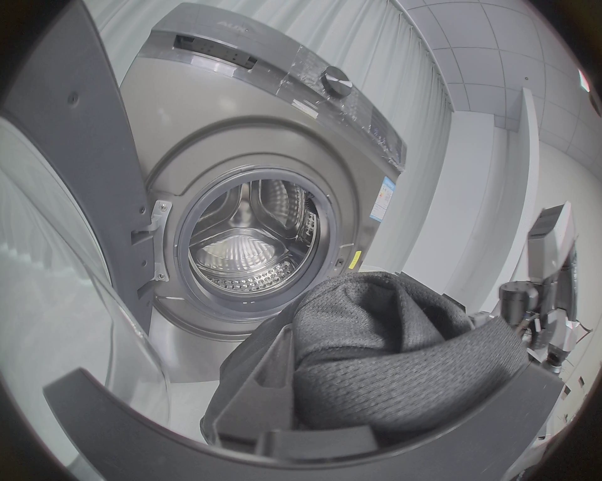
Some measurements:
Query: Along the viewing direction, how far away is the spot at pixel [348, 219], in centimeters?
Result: That's 36.8 centimeters.
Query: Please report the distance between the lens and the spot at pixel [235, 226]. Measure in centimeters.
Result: 53.0 centimeters.
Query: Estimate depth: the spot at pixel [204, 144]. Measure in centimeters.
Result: Looks like 18.0 centimeters.
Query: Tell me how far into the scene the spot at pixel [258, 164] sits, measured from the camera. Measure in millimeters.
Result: The camera is 228 millimeters from the spot at pixel [258, 164].
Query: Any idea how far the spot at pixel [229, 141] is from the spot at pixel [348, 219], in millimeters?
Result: That's roughly 286 millimeters.
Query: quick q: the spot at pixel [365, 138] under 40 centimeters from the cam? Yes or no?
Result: yes
